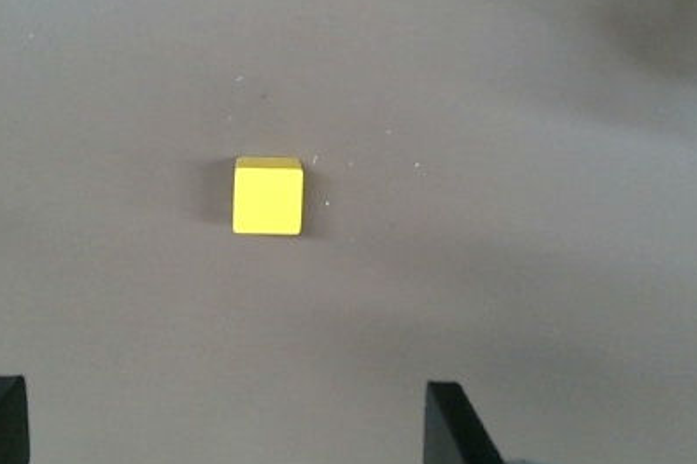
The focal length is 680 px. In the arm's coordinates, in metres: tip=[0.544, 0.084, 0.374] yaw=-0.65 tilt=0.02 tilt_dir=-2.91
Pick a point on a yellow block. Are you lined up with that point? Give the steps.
Yellow block: pixel (267, 182)
Going straight down, the gripper lands at: (263, 175)
Offset right in the picture ~ 0.003 m
Offset up in the picture ~ -0.005 m
Picture right, in the arm's axes = (cos(yaw), sin(yaw)) = (cos(-0.65), sin(-0.65)) = (0.796, -0.605)
Picture up, in the arm's axes = (-sin(yaw), cos(yaw)) = (0.605, 0.796)
Move = offset right * picture right + offset up * picture up = 0.003 * (0.796, -0.605) + (-0.005) * (0.605, 0.796) = (-0.001, -0.006) m
Target = tip + move = (0.544, 0.084) + (-0.001, -0.006) = (0.543, 0.078) m
Length of the move = sqrt((-0.001)**2 + (-0.006)**2) = 0.006 m
Lined up (within 0.02 m)? 0.006 < 0.02, so yes
